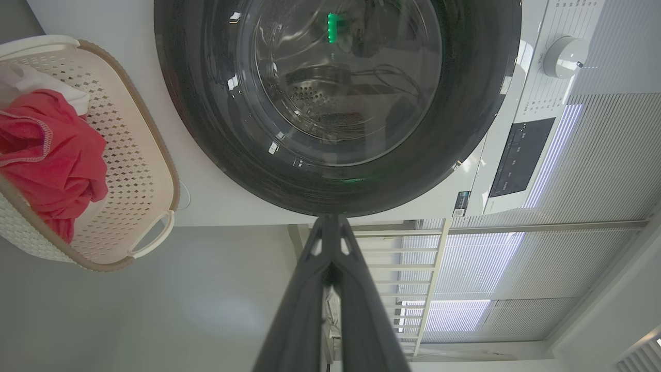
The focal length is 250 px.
[INFO] nearest to cam (point (404, 62)|the railing seen at (436, 267)): point (404, 62)
[INFO] camera depth of point (454, 123) (metres): 0.369
[INFO] distance from camera to point (139, 36) (metres): 0.353
[INFO] point (393, 168) depth estimate (metres): 0.420
